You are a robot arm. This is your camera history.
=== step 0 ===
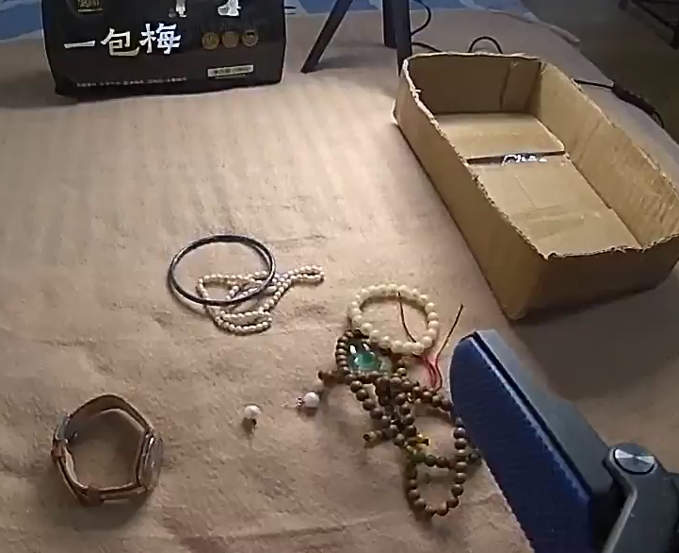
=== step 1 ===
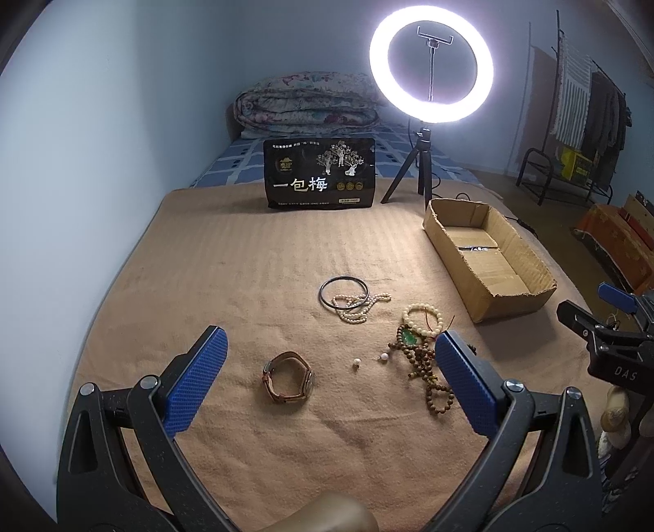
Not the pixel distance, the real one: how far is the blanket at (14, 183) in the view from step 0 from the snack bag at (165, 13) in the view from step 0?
Looks like 21.5 cm.
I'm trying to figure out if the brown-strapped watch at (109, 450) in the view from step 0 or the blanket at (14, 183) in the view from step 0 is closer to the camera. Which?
The brown-strapped watch, I think.
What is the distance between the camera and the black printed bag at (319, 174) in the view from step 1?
50.7 cm or so.
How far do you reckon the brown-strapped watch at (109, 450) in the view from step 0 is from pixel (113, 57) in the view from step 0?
Around 37.2 cm, point to point.
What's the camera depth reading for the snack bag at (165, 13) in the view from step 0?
48.6 cm.
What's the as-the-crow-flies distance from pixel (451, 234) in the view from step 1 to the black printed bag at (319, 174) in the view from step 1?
Just about 30.1 cm.
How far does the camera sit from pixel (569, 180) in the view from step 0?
49.9 cm, roughly.
